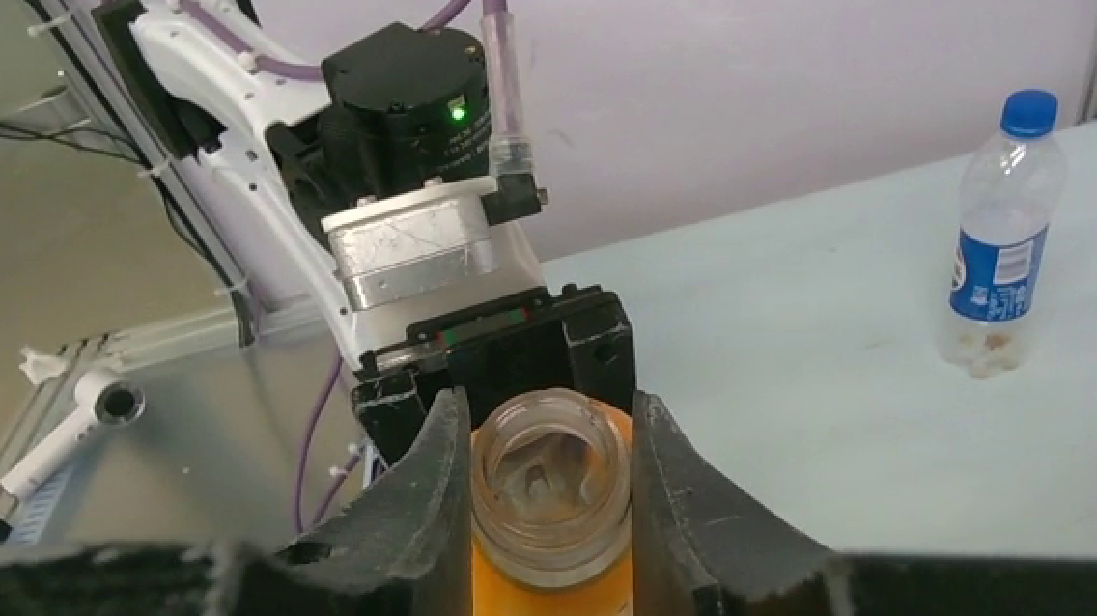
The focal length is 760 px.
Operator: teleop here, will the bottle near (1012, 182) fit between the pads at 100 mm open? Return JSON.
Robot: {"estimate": true}
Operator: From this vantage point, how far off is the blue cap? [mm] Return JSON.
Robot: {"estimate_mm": 474}
